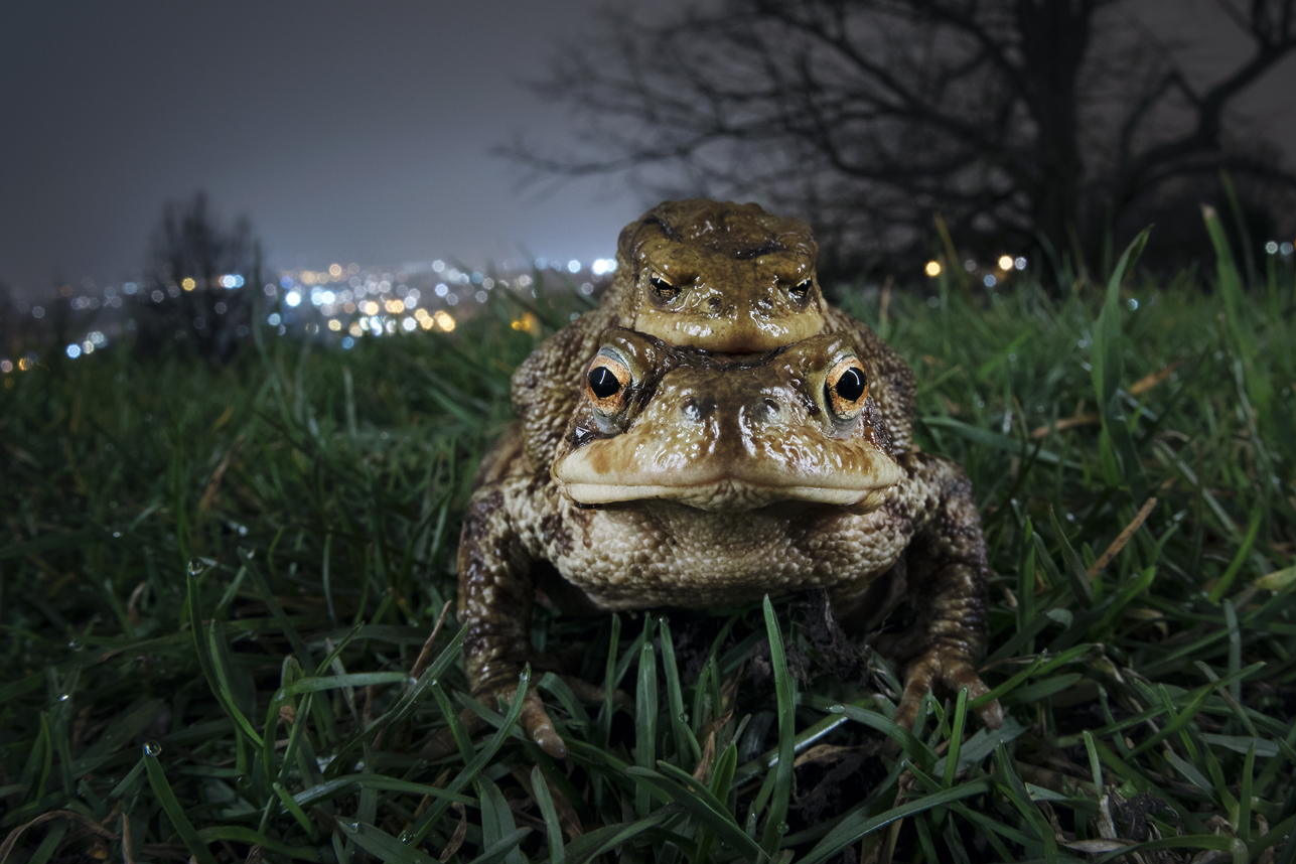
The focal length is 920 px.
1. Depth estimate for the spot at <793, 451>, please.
99 millimetres
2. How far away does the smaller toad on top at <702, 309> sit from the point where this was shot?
116 millimetres
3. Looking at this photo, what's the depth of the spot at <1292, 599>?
132 millimetres
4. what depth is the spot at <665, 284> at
122 millimetres
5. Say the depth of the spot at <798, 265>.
120 millimetres
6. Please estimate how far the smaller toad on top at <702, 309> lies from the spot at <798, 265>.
14 millimetres
